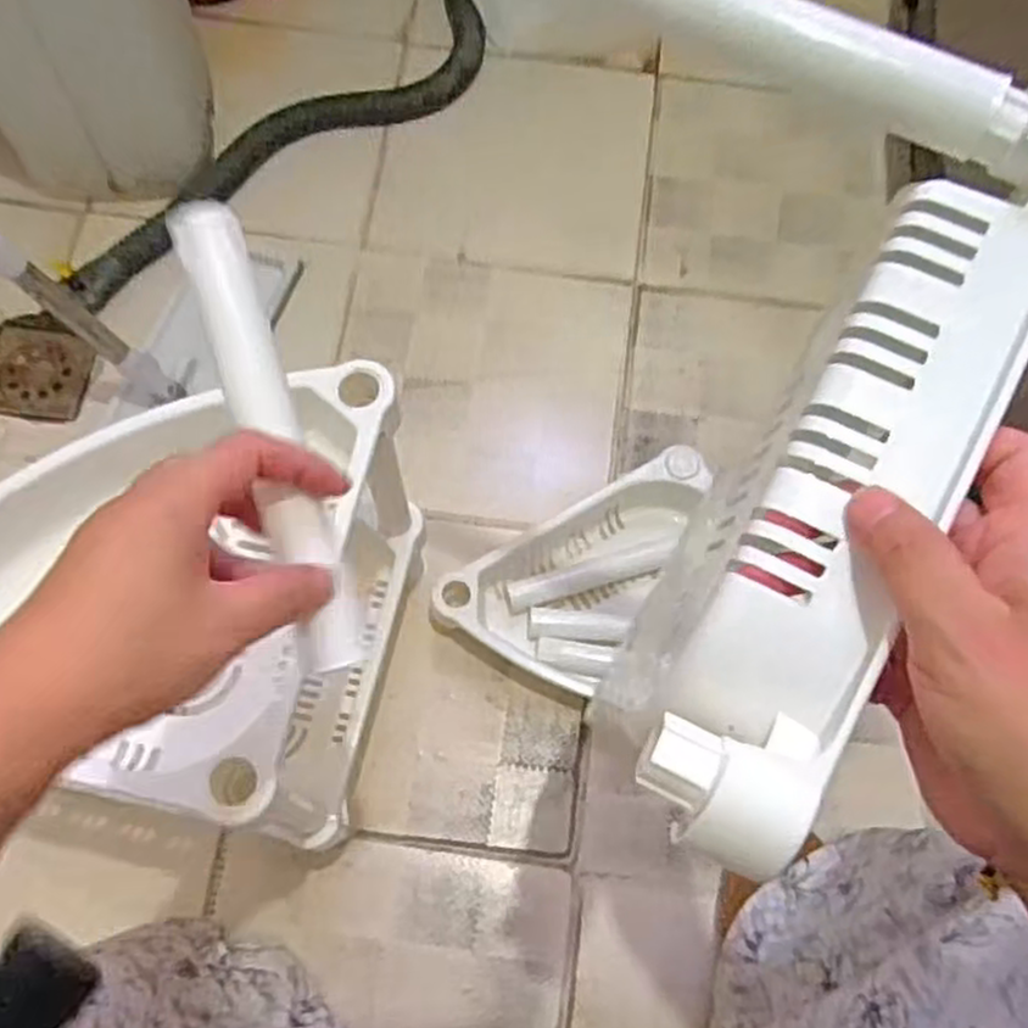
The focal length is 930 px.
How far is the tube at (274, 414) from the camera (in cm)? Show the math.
Edges: (197, 203), (343, 670)
True size ≈ 19.7 cm
Apparent size = sqrt((343 - 197)^2 + (670 - 203)^2) = 489 px
Depth = focal length * true size / apparent size = 930 * 19.7 / 489 = 37.5 cm
